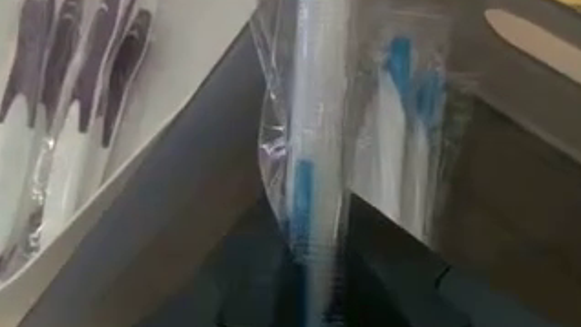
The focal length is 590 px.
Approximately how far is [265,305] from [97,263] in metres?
0.134

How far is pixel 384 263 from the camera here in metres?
0.077

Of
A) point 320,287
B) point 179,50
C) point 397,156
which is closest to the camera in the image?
point 320,287

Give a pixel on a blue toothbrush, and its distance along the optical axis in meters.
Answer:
[315, 42], 0.086 meters

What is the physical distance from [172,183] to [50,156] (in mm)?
62

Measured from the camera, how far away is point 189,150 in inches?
6.77

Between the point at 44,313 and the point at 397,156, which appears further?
the point at 44,313

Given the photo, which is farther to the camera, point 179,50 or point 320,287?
point 179,50

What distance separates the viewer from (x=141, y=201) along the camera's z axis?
178 mm

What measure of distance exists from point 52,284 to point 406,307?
13.7 centimetres

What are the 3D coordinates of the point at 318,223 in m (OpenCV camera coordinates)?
(0.004, 0.008, 0.085)

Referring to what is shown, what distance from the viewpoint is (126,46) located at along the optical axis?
0.750 feet

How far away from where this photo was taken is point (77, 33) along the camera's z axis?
0.219 metres

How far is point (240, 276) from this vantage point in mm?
71

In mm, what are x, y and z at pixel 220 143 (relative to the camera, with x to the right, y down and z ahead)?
(-21, -6, 178)

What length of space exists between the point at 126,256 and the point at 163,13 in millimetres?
103

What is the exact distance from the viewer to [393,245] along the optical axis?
0.082 meters

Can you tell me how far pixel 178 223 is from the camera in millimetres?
199
